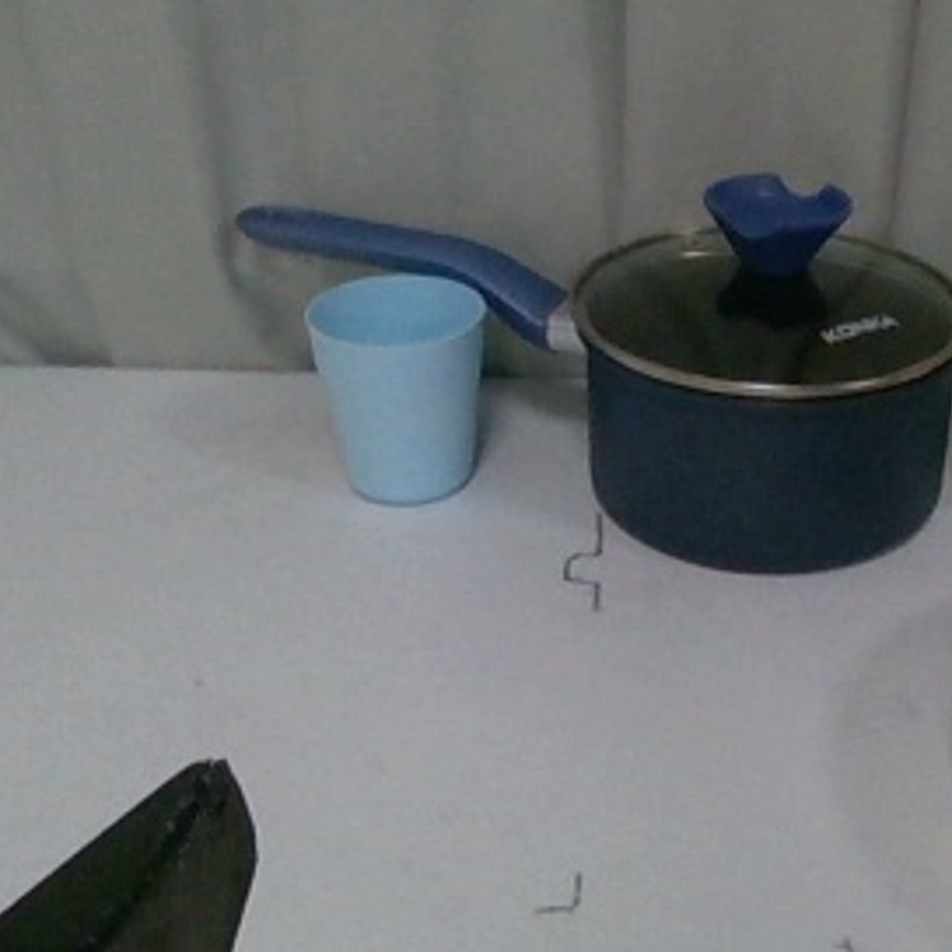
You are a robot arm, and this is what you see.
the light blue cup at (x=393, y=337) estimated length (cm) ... 10.3
